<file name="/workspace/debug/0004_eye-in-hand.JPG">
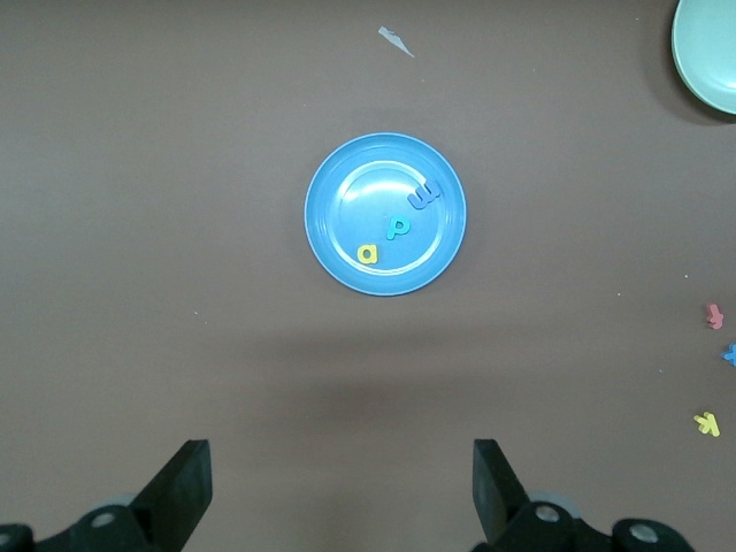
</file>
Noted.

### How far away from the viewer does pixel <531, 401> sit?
About 59.2 centimeters from the camera.

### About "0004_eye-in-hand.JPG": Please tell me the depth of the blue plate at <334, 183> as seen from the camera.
Close to 55.1 centimeters.

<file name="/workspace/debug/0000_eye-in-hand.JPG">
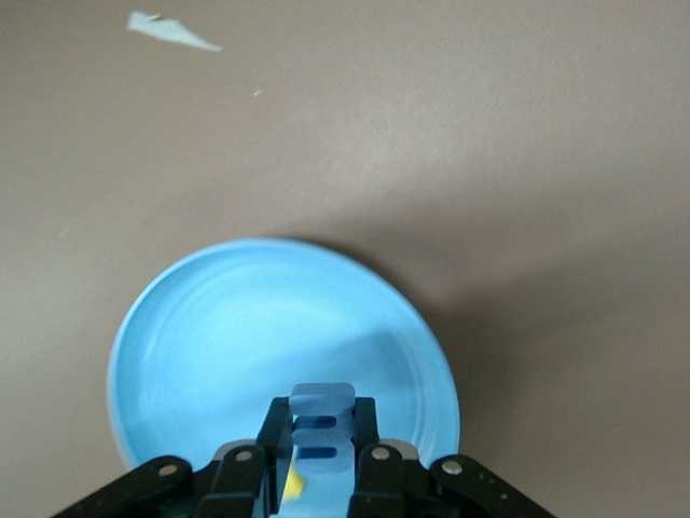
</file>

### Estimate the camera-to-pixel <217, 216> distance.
The depth is 23.8 centimeters.

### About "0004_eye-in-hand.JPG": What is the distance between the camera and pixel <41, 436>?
Its depth is about 60.6 centimeters.

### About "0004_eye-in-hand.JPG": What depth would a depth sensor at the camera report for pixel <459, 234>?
54.8 centimeters or so.

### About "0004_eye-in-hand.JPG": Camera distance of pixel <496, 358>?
Pixel <496, 358> sits about 58.6 centimeters away.

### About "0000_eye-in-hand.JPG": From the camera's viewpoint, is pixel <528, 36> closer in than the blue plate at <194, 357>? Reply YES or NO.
YES.

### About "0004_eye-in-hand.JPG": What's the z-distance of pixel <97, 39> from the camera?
54.6 centimeters from the camera.

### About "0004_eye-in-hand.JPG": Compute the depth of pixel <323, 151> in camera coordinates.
Approximately 55.8 centimeters.

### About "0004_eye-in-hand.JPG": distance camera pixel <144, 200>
It's roughly 56.8 centimeters from the lens.

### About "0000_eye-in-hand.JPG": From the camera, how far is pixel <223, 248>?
Somewhere near 22.0 centimeters.

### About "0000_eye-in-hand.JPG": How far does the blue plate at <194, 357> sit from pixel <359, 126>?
They're about 16.3 centimeters apart.

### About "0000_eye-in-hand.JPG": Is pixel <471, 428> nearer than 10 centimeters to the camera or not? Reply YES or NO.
NO.

